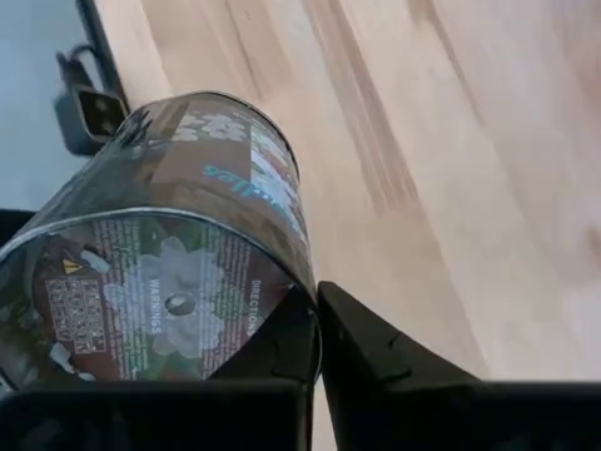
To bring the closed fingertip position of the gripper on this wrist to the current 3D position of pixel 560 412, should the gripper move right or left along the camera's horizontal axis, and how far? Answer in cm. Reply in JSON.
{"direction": "right", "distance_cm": 1.9}

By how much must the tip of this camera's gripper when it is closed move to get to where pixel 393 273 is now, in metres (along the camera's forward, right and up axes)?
(0.151, 0.055, -0.011)

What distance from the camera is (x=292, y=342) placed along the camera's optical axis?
70mm

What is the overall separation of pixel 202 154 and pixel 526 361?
22.4cm

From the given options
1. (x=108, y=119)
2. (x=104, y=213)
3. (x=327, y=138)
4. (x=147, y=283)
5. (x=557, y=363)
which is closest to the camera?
(x=104, y=213)

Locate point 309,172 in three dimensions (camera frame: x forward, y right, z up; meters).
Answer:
(0.279, 0.006, 0.036)

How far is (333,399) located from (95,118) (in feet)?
0.958

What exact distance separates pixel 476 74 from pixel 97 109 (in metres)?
0.264

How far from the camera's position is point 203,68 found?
311 millimetres

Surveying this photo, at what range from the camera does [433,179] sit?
0.249 m

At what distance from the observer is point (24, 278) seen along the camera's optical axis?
0.093 meters

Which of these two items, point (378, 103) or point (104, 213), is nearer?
point (104, 213)

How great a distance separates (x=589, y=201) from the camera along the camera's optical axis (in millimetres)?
220

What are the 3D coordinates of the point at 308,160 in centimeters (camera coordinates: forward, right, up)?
(27.9, 0.5, 4.4)

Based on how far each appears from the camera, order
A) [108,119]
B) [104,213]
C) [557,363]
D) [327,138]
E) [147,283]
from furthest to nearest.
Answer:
1. [108,119]
2. [327,138]
3. [557,363]
4. [147,283]
5. [104,213]

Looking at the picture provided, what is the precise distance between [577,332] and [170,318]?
0.716 ft

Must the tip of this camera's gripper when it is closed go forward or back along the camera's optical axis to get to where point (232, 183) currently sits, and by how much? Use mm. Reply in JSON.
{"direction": "back", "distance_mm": 20}

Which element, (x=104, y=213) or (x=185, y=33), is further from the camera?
(x=185, y=33)

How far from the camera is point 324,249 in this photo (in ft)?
0.912

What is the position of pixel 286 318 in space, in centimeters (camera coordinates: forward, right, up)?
(8.0, -0.3, -1.8)

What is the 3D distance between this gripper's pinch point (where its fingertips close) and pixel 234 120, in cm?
5.9

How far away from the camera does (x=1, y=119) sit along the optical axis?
1.883 meters

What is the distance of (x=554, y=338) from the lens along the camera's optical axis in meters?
0.228

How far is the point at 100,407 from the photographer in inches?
1.30

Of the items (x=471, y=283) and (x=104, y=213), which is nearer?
(x=104, y=213)

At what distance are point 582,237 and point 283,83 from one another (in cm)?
20.2

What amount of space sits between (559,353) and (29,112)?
7.181 feet
